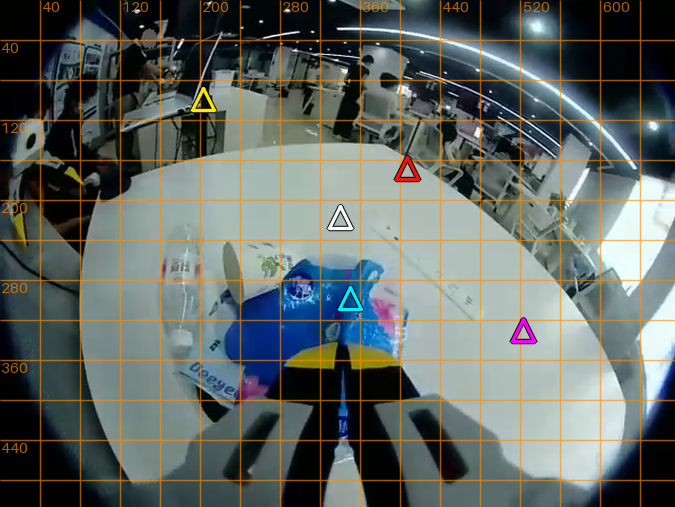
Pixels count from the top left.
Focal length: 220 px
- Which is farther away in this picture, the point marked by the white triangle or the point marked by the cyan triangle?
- the point marked by the white triangle
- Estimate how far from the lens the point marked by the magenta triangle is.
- 13.8 in
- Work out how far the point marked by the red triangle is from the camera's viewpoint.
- 32.8 in
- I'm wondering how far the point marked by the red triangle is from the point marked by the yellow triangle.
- 32.6 in
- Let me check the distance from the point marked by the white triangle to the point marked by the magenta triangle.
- 19.4 in
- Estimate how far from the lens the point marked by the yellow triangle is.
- 20.7 in
